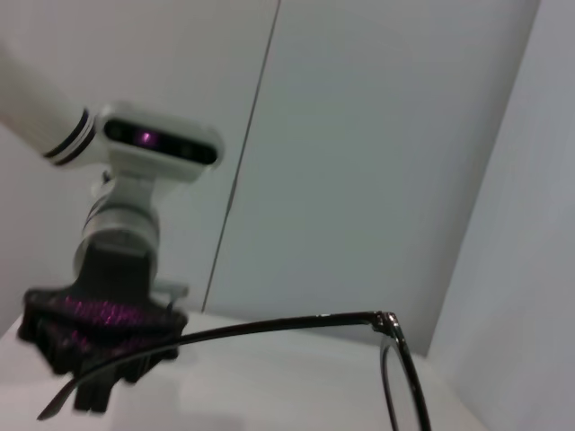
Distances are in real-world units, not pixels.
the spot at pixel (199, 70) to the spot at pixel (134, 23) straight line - 10 cm
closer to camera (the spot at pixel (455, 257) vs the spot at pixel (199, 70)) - the spot at pixel (199, 70)
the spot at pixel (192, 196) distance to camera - 78 cm
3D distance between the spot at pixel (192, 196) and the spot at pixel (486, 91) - 47 cm
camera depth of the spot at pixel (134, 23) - 70 cm
